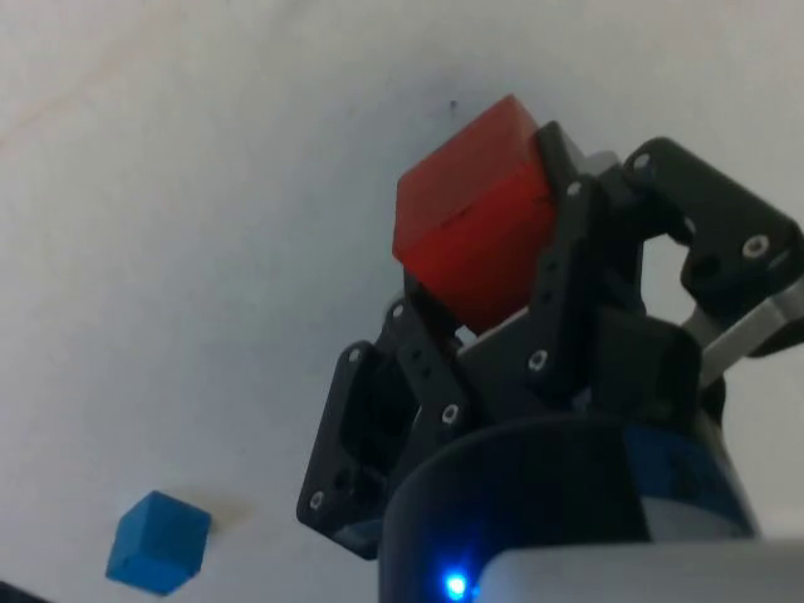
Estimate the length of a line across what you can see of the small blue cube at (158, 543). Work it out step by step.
Actual size ~ 7.1 cm
Edge pixels: (116, 529), (202, 558)
Size in the image = sqrt((202 - 116)**2 + (558 - 529)**2) = 91 px
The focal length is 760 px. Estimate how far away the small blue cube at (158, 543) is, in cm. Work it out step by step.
Distance = focal length * actual size / size in the image = 760 * 7.1 / 91 = 59.3 cm
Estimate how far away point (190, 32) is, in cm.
33.2
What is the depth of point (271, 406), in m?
0.502
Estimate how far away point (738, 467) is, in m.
0.553
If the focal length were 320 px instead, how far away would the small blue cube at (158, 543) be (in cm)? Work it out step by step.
Distance = focal length * actual size / size in the image = 320 * 7.1 / 91 = 25.0 cm
